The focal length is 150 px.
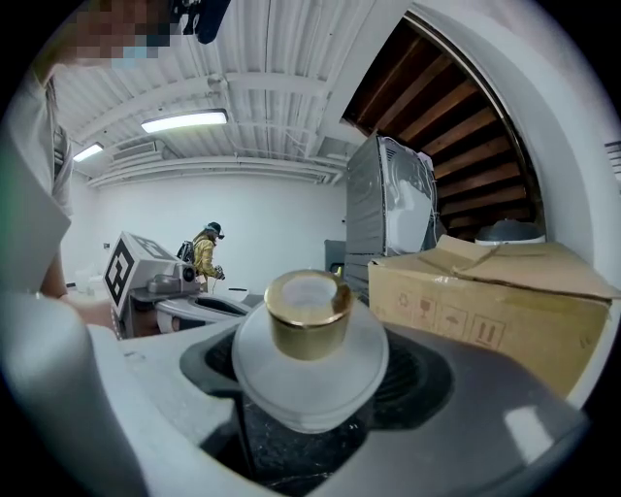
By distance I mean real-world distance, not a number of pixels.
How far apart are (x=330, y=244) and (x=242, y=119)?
94.18 inches

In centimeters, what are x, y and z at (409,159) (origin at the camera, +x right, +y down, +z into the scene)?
(70.9, -63.0, 84.8)

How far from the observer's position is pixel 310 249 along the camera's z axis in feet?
8.664

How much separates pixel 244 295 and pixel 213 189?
1.954m

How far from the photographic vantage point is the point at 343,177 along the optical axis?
9.128 feet

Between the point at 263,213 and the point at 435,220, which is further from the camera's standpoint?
the point at 263,213

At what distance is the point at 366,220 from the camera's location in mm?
964

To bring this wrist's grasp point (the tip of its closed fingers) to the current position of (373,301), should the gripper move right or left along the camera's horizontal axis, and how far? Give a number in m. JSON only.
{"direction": "right", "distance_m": 0.204}

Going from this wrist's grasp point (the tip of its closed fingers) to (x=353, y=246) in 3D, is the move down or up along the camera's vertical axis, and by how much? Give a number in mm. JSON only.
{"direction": "up", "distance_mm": 61}

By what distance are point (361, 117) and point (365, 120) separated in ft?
0.222

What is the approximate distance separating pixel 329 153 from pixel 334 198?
94.1 centimetres

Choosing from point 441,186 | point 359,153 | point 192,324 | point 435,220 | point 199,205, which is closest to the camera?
point 192,324

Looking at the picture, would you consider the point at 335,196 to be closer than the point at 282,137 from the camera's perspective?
No

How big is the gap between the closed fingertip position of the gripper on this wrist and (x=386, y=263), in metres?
0.389

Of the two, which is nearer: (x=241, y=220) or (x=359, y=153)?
(x=359, y=153)

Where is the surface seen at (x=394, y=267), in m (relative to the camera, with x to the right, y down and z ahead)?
(0.219, 0.054, 0.356)

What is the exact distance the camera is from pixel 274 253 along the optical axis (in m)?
2.486

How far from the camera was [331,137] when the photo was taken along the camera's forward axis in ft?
5.512

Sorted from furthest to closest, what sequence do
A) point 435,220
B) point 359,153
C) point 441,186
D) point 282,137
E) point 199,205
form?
point 199,205, point 282,137, point 441,186, point 359,153, point 435,220

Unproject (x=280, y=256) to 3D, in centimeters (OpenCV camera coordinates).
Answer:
(-52.9, 16.7, 250.8)

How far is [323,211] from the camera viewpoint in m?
2.748

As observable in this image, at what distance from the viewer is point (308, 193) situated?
2.698m

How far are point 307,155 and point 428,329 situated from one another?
2.427 m

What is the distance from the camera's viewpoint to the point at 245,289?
2238mm

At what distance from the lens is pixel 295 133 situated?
6.129ft

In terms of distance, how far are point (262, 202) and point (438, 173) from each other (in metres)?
2.641

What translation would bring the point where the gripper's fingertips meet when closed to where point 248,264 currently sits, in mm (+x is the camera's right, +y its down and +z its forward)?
(-1057, 243, 2270)
